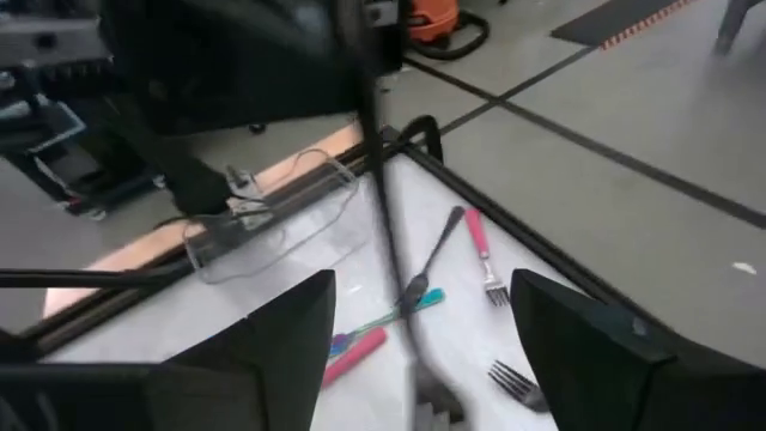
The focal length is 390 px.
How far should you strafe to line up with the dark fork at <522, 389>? Right by 137 millimeters.
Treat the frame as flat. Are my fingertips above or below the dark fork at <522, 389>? Above.
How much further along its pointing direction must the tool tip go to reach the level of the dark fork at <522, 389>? Approximately 225 millimeters.
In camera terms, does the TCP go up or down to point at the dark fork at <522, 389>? Down.
